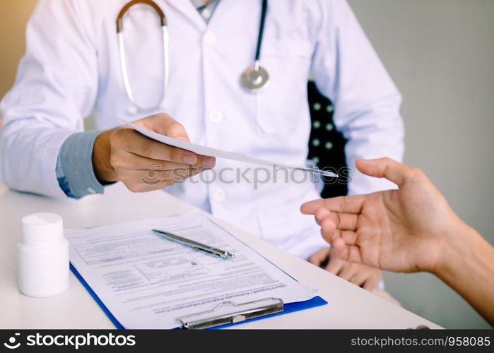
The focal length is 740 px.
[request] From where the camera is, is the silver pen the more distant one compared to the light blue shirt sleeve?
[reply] No.
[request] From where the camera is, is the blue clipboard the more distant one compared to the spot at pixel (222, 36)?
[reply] No.
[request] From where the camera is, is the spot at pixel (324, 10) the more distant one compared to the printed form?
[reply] Yes.
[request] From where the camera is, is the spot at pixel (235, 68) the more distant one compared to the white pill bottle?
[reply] Yes.
